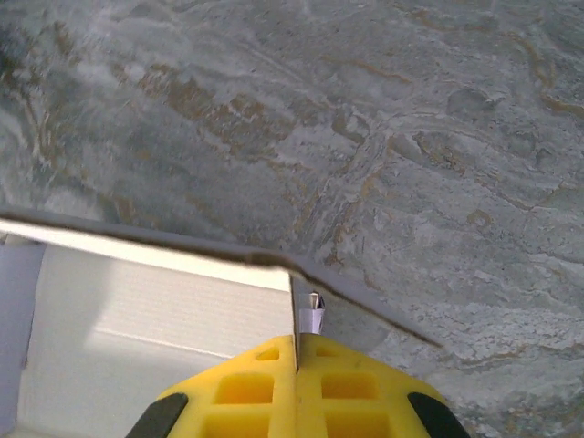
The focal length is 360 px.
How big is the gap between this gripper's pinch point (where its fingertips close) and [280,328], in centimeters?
14.6

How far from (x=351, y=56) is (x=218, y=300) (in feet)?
0.631

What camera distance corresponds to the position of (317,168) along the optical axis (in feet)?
0.806

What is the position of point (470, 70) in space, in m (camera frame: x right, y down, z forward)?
(0.120, -0.101, 0.239)

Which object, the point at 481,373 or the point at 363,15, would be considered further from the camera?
the point at 363,15

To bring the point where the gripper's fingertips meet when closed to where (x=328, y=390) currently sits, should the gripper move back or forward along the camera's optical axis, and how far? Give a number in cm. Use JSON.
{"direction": "back", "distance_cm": 2.1}

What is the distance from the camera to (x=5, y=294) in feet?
0.793

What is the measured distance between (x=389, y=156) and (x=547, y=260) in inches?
4.73

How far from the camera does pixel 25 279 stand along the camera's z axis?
0.819 ft

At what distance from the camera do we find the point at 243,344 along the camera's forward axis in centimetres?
23.4

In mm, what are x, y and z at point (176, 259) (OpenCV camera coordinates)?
(-78, 27, 238)

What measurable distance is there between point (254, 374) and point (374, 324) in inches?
6.97

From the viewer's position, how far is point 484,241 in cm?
23.0

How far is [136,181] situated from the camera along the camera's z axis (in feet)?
0.852

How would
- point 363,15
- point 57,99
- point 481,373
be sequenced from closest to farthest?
point 481,373
point 363,15
point 57,99

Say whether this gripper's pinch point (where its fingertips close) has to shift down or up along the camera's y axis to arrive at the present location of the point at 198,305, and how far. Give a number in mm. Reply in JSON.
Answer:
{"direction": "down", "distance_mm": 22}

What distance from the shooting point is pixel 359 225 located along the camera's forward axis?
23.9 cm

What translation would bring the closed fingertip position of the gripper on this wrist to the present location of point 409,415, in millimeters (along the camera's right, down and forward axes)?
(18, -4, -37)

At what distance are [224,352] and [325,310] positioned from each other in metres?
0.072

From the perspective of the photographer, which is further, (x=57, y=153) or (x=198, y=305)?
(x=57, y=153)

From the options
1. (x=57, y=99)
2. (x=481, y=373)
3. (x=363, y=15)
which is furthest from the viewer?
(x=57, y=99)

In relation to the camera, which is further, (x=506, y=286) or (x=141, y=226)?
(x=141, y=226)

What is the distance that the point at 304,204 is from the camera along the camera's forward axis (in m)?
0.245

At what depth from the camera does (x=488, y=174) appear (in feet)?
0.763

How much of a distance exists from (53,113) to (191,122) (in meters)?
0.112

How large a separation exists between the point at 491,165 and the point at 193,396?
0.235 meters

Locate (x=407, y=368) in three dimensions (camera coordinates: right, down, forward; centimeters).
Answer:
(7.4, 9.6, 22.9)
